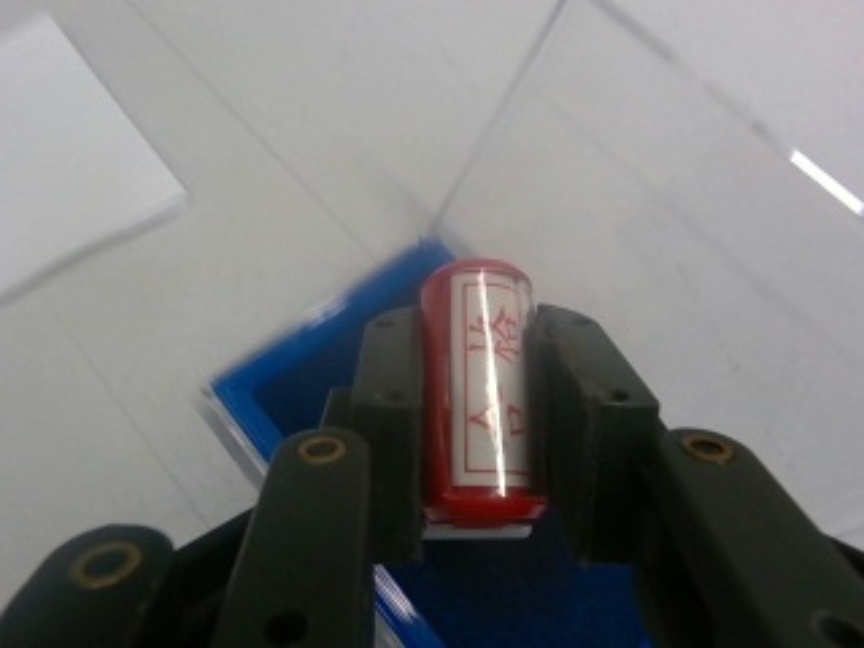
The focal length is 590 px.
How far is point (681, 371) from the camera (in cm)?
19.8
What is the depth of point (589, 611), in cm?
15.0
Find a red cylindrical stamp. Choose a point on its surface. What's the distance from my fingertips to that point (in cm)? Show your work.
Where the fingertips would meet: pixel (472, 357), depth ≈ 11.2 cm
Red cylindrical stamp: pixel (476, 298), depth ≈ 9.8 cm
Forward = object depth - fingertip depth = 9.8 - 11.2 = -1.4 cm
Right of the fingertips ≈ 0.0 cm
Down from the fingertips ≈ -1.1 cm
Distance = √(forward² + right² + down²) = √((-1.4)² + 0.0² + (-1.1)²) = 1.8 cm
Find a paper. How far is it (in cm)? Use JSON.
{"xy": [12, 171], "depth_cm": 20.1}
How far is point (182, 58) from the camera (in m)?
0.23
